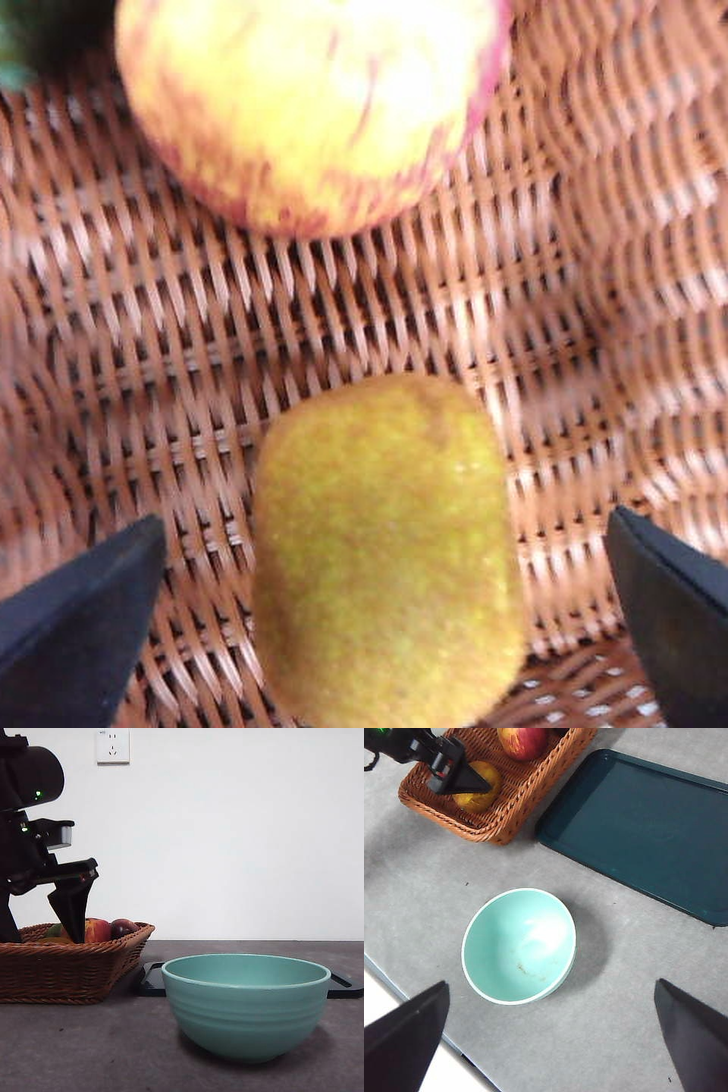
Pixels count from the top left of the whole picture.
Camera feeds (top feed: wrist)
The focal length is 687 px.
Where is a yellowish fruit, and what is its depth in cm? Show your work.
Location: (387, 553)
Edges: (255, 550), (516, 550)
Size in pixels = 516 − 255 = 261 px
True size ≈ 4.7 cm
Depth = focal length × true size ÷ size in pixels = 687 × 4.7 ÷ 261 = 12.4 cm
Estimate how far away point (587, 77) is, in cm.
16.1
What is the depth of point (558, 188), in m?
0.18
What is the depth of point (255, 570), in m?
0.13
